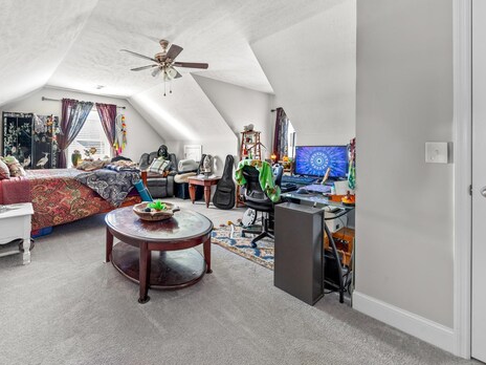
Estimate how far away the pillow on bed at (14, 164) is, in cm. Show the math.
Edge pixels: (8, 155), (19, 177)
True size ≈ 32.5 cm
Size in pixels = √((19 - 8)² + (177 - 155)²) = 25 px
Focal length ≈ 260 px
Distance = focal length × true size / size in pixels = 260 × 32.5 / 25 = 338.0 cm
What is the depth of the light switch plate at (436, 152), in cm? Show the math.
Edge pixels: (424, 152), (449, 152)
True size ≈ 14.0 cm
Size in pixels = 449 - 424 = 25 px
Distance = focal length × true size / size in pixels = 260 × 14.0 / 25 = 145.6 cm
